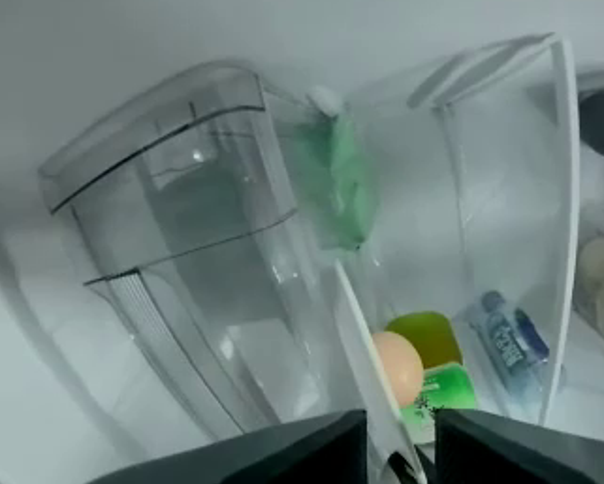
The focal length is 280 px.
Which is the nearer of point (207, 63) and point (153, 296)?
point (207, 63)

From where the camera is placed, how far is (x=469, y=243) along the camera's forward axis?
413mm

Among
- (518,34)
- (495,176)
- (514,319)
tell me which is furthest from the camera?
(495,176)

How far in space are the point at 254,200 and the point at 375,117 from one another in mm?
316

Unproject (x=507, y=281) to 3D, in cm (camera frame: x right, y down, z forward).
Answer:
(36.2, 6.8, 41.5)

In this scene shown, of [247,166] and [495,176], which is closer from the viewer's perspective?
[247,166]

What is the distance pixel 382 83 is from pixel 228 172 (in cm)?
16.0

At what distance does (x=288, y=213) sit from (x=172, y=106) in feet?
0.248

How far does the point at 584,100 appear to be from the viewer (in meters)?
0.263

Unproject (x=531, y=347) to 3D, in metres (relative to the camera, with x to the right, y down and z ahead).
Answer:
(0.287, 0.138, 0.267)

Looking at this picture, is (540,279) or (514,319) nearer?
(514,319)

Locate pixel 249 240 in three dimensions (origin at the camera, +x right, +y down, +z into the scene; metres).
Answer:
(-0.025, -0.001, 0.145)

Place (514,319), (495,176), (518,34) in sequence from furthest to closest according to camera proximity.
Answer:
(495,176)
(514,319)
(518,34)

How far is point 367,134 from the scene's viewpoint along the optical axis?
39.9cm

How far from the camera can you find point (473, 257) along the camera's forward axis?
417mm

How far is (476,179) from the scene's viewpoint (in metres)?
0.379

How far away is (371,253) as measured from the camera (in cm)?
44.4

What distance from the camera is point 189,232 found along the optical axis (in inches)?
5.76

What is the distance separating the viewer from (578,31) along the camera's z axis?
89 mm

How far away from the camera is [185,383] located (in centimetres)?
18.0

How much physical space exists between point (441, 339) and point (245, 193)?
0.331 m

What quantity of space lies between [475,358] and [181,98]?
474 millimetres

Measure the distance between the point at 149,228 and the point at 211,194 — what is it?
0.039 meters
